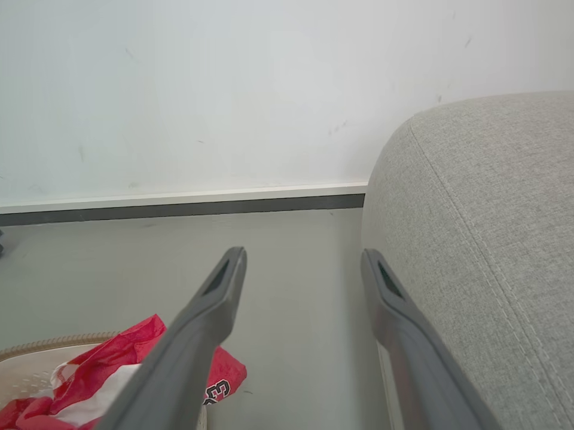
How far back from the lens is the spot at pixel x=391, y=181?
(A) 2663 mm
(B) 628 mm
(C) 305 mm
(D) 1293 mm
(C)

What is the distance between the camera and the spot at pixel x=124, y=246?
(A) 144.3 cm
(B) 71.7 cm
(B)

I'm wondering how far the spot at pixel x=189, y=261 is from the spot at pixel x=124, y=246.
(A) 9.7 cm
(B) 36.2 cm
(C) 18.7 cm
(C)

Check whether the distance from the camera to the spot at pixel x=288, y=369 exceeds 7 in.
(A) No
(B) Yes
(B)

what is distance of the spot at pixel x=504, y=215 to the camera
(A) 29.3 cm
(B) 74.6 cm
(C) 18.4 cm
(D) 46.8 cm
(C)

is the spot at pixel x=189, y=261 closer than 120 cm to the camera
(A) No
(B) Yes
(B)

